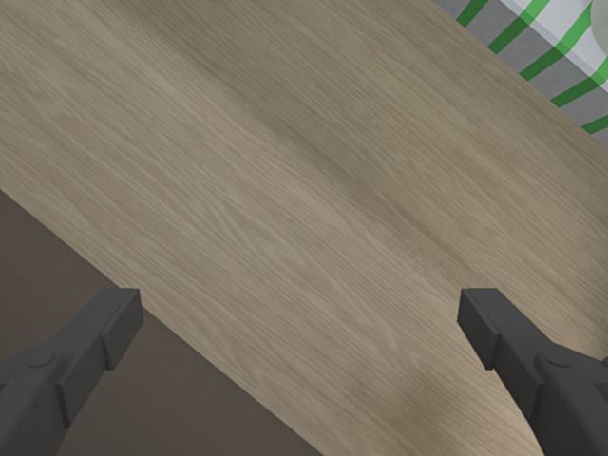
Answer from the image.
The spot at [569, 229] appears at a camera distance of 35.5 inches.
The spot at [142, 117] is at a depth of 32.9 inches.
The spot at [62, 152] has a depth from the camera of 32.2 inches.
By my estimate, the spot at [99, 104] is 32.7 inches from the camera.
The depth of the spot at [183, 47] is 33.7 inches.
From where the picture was taken, the spot at [310, 176] is about 33.8 inches away.
In this image, the depth of the spot at [227, 64] is roughly 33.9 inches.
